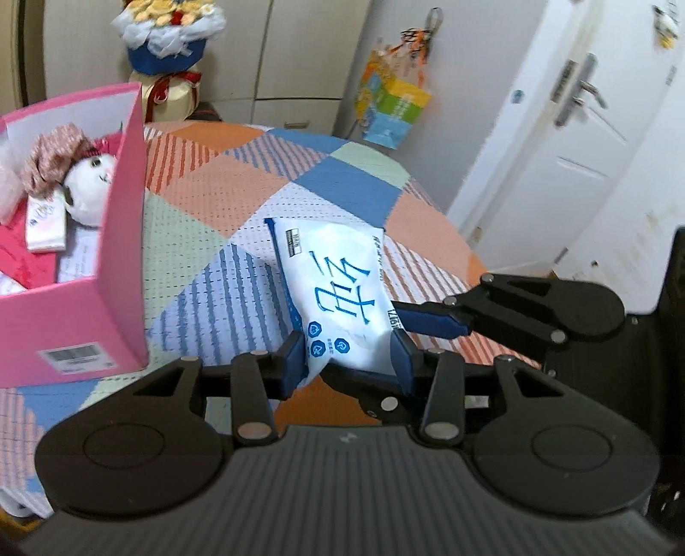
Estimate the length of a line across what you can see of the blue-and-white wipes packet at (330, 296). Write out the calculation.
True size ~ 5.4 cm
Edge pixels: (288, 305), (384, 286)
Size in pixels = sqrt((384 - 288)**2 + (305 - 286)**2) = 98 px
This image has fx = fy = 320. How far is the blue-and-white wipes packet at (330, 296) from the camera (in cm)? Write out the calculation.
Depth = focal length * true size / size in pixels = 320 * 5.4 / 98 = 17.6 cm
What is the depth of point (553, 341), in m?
0.114
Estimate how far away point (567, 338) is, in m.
0.114
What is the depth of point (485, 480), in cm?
4.3
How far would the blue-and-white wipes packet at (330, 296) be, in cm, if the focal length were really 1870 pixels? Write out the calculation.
Depth = focal length * true size / size in pixels = 1870 * 5.4 / 98 = 103.0 cm
